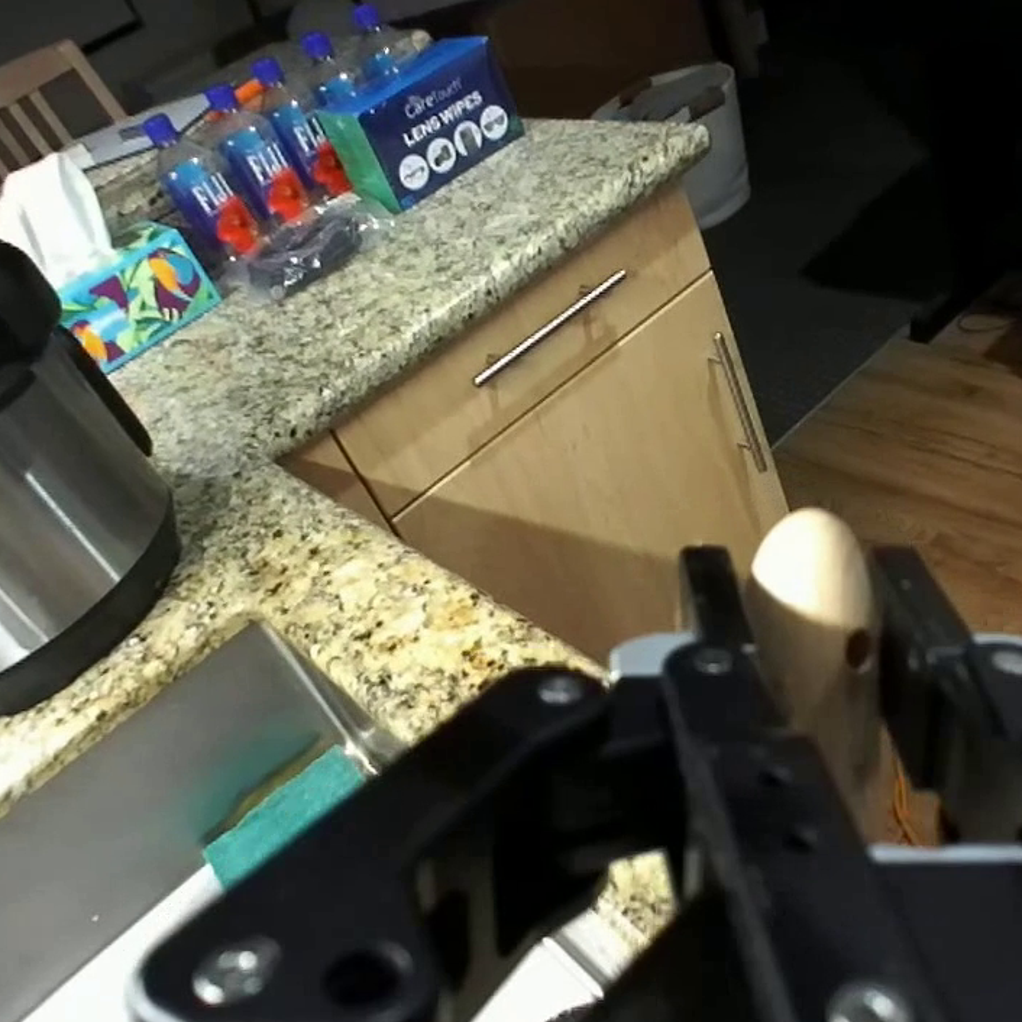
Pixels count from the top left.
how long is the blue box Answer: Around 20.0 cm
